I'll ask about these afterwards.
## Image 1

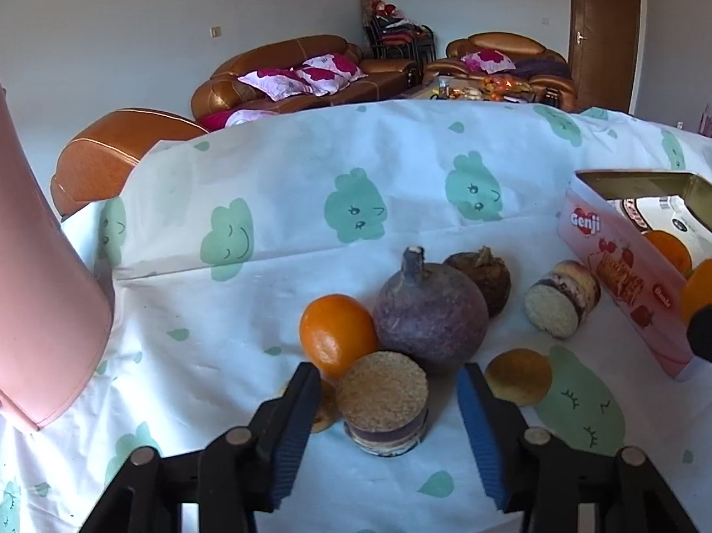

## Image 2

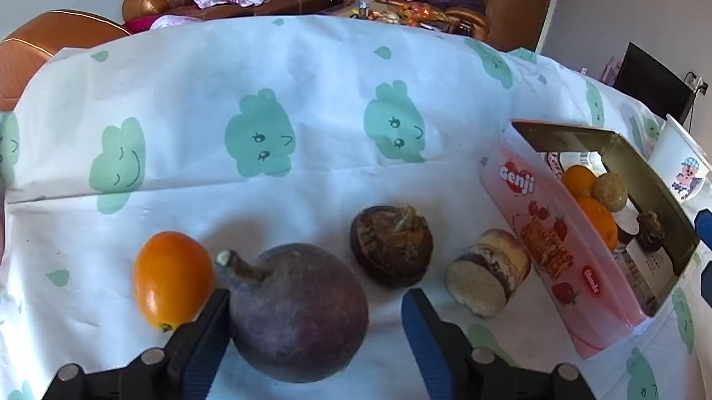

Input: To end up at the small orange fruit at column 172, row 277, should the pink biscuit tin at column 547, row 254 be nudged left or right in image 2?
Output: Left.
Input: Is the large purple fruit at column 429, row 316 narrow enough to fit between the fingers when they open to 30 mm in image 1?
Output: No.
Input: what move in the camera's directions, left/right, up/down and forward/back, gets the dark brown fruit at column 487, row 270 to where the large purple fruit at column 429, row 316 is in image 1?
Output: 36 mm to the left, 20 mm down, 44 mm back.
